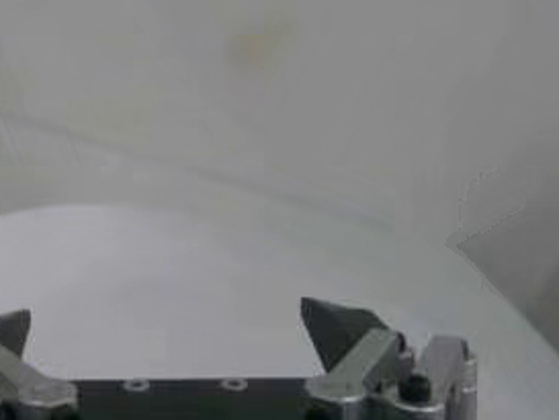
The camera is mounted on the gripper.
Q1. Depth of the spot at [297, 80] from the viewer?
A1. 66.5 centimeters

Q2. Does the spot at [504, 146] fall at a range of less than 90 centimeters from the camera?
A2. Yes

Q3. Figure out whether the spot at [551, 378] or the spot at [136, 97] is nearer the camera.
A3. The spot at [551, 378]

